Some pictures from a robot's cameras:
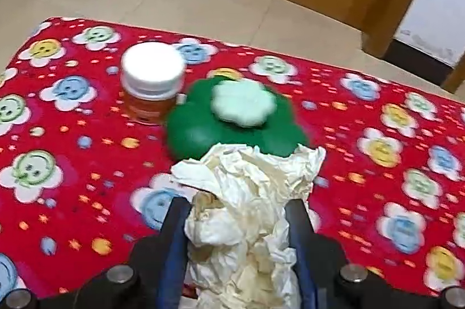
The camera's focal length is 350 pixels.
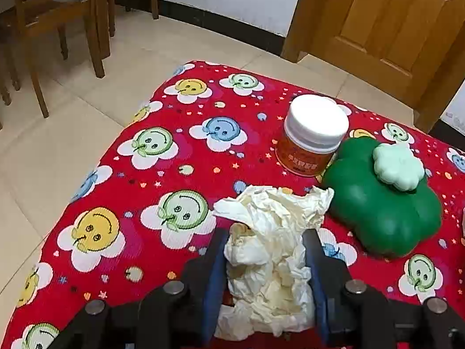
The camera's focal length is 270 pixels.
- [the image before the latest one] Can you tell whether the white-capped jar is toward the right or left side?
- left
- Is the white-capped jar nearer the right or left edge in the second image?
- right
